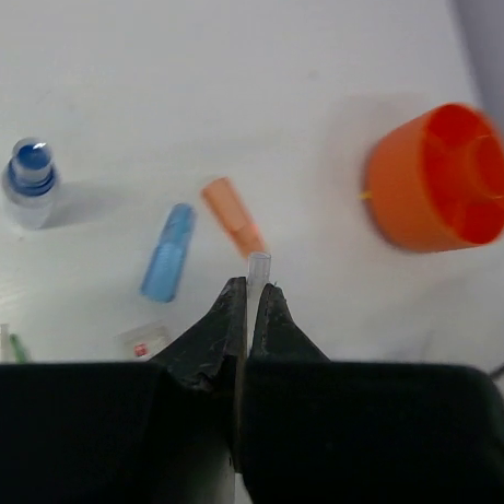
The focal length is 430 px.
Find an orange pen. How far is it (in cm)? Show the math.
Position in the image: (221, 197)
Edge pixels: (222, 226), (247, 211)
Span in the image = √((247 − 222)² + (226 − 211)²) = 29 px
Real span ≈ 2.8 cm
Distance from the camera = focal length × real span ÷ span in the image = 430 × 2.8 ÷ 29 = 41.5 cm
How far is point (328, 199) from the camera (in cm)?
45.7
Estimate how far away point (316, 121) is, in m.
0.464
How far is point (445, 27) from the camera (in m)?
0.607
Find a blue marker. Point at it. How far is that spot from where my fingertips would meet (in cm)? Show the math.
Where the fingertips would meet: pixel (255, 293), depth ≈ 14.9 cm
Blue marker: pixel (160, 284), depth ≈ 34.3 cm
Ahead = object depth − fingertip depth = 34.3 − 14.9 = 19.4 cm
Right of the fingertips ≈ -8.4 cm
Down from the fingertips ≈ 1.5 cm
Distance = √(ahead² + right² + down²) = √(19.4² + (-8.4)² + 1.5²) = 21.2 cm
